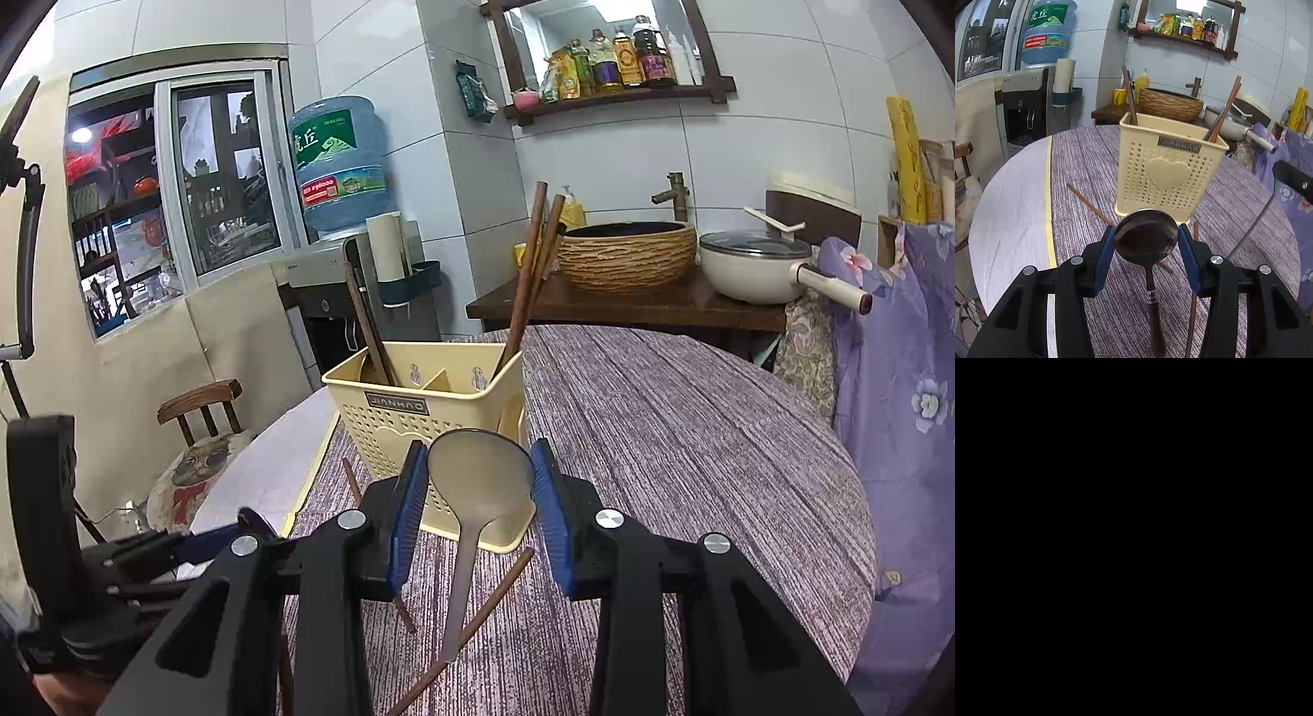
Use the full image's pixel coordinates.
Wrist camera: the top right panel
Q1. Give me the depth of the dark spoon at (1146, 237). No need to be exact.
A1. That's 11 centimetres.

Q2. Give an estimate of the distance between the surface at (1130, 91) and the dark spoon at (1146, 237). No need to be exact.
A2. Close to 20 centimetres.

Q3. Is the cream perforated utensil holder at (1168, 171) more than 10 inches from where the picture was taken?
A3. No.

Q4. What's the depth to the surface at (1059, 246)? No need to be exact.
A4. Close to 21 centimetres.

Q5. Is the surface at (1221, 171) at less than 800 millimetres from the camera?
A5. Yes.

